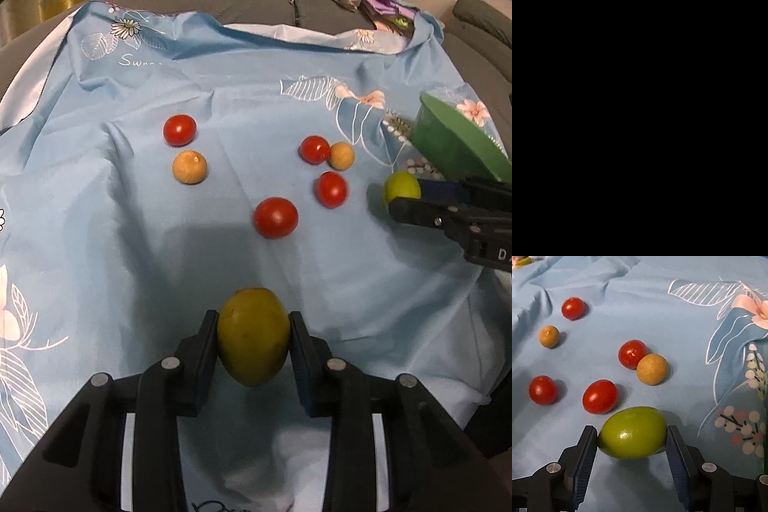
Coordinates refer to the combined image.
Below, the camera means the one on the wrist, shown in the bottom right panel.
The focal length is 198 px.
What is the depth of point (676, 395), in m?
0.162
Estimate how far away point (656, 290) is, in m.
0.222
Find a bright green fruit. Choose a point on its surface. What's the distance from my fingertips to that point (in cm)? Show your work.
Where the fingertips would meet: pixel (633, 434), depth ≈ 12.9 cm
Bright green fruit: pixel (633, 432), depth ≈ 10.7 cm
Forward = object depth - fingertip depth = 10.7 - 12.9 = -2.2 cm
Right of the fingertips ≈ -0.1 cm
Down from the fingertips ≈ -0.7 cm
Straight-line distance = sqrt(forward^2 + right^2 + down^2) = sqrt((-2.2)^2 + (-0.1)^2 + (-0.7)^2) = 2.3 cm
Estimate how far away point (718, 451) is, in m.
0.107
